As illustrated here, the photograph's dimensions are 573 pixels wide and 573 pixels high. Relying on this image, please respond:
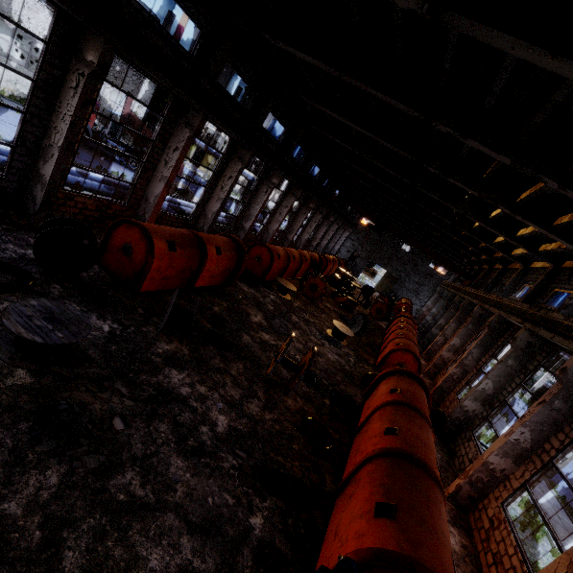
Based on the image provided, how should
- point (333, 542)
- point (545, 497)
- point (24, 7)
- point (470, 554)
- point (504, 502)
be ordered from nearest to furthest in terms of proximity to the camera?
point (333, 542)
point (470, 554)
point (504, 502)
point (545, 497)
point (24, 7)

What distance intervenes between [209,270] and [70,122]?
683cm

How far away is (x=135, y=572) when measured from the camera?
4489mm

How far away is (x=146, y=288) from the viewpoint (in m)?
11.1

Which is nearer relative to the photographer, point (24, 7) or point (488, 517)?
point (488, 517)

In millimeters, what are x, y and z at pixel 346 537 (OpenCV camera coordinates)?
(1110, 4631, 5539)

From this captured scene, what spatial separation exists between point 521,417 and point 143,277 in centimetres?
1339

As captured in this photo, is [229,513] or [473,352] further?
[473,352]

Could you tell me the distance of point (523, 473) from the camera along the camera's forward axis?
30.7 ft

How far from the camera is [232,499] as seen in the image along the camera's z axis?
20.6ft

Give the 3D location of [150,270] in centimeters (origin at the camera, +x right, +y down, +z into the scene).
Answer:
(-467, -55, 1060)

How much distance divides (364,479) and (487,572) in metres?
5.21

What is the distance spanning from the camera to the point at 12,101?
2621cm

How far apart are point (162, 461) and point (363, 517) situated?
4069mm

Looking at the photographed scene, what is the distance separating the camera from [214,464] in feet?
22.2

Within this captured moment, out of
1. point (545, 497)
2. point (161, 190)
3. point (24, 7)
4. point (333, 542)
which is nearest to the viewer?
point (333, 542)

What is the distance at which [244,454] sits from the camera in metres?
7.41

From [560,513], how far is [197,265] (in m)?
22.6

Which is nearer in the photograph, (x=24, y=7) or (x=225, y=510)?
(x=225, y=510)

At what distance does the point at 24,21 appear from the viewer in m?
25.4

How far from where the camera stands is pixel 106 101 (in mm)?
33499

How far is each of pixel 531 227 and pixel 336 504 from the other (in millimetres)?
15782

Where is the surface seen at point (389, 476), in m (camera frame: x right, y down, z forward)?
(2.24, 4.15, 6.58)
